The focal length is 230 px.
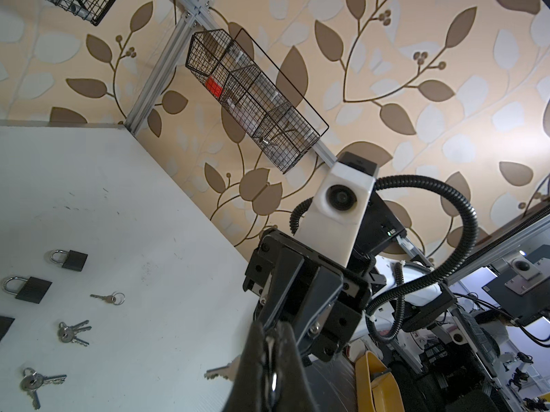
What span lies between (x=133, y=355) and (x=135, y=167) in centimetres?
47.7

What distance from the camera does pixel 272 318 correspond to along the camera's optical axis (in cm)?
13.9

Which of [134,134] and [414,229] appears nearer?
[414,229]

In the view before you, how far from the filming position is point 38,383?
295mm

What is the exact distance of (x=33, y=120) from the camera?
547mm

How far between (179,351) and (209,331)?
0.081 metres

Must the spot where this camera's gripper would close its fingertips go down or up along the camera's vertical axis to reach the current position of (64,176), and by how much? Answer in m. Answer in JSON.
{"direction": "up", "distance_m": 0.112}

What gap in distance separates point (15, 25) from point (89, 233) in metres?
0.375

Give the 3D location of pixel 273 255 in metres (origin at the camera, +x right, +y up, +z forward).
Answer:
(-0.002, -0.039, 0.194)

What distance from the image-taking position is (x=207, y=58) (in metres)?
0.667

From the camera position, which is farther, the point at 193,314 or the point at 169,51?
the point at 169,51

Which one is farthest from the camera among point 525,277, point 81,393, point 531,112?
point 525,277

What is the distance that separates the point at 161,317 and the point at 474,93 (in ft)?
2.831

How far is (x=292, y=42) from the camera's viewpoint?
635mm

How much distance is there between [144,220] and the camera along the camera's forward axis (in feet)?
1.889

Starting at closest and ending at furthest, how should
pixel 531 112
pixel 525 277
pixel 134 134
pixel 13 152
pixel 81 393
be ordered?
pixel 81 393, pixel 13 152, pixel 531 112, pixel 525 277, pixel 134 134

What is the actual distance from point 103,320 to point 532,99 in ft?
3.276

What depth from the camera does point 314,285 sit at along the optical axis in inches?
6.18

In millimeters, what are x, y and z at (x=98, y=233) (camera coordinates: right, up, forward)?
(-368, -54, 473)

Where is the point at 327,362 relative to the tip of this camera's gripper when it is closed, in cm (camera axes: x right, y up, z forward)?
(4.4, -6.7, 9.2)

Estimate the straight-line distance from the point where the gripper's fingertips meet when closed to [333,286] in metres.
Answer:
0.078

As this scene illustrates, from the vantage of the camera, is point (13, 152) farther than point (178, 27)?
No

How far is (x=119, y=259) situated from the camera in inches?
18.47

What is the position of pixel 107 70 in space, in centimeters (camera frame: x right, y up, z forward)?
(-44.6, 33.5, 60.3)

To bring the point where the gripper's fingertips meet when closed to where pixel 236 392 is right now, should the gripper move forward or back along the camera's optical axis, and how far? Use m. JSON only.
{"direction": "back", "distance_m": 0.033}

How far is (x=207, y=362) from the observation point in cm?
46.8

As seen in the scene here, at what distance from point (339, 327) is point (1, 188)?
59.2 cm
